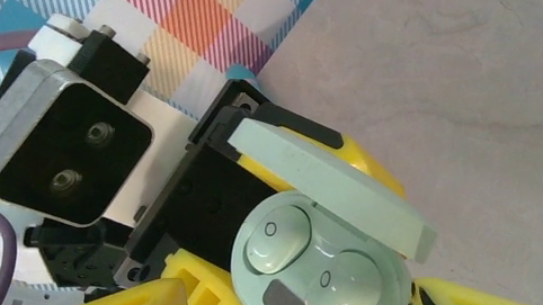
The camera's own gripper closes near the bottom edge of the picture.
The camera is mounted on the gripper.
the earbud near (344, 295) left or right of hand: right
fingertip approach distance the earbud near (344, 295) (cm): 0.8
